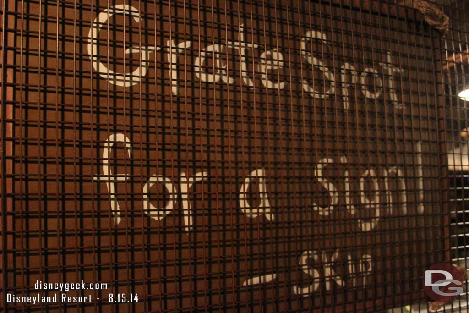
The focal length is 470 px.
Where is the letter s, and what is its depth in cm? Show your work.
Pixel: (317, 64)
Edge pixels: (309, 30), (323, 98)
Apparent size = √((323 − 309)² + (98 − 30)²) = 69 px
Real size ≈ 15.7 cm
Depth = focal length × real size ÷ apparent size = 470 × 15.7 ÷ 69 = 106.9 cm
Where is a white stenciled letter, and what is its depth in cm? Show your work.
Pixel: (110, 175)
Edge pixels: (115, 134), (115, 225)
Apparent size = 225 − 134 = 91 px
Real size ≈ 17.6 cm
Depth = focal length × real size ÷ apparent size = 470 × 17.6 ÷ 91 = 90.9 cm
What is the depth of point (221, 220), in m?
0.990
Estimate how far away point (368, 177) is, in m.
1.101
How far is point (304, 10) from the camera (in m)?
1.076
